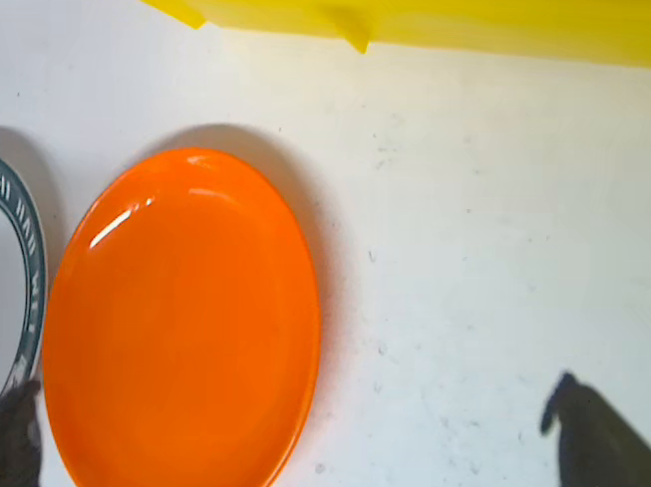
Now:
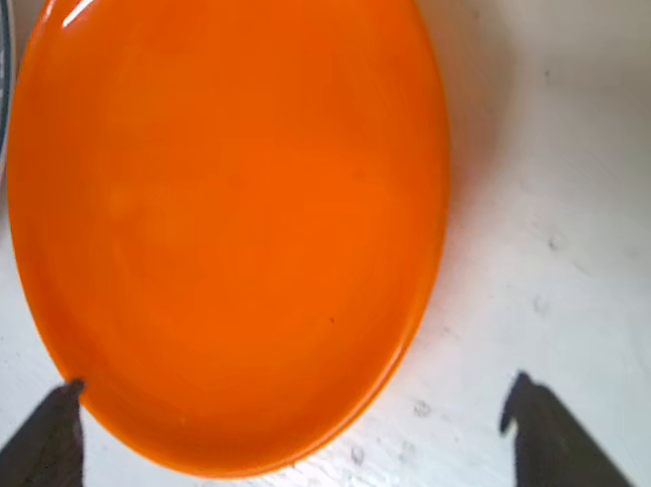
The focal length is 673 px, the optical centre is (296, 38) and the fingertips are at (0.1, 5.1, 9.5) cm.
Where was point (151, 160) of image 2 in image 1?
[141, 331]
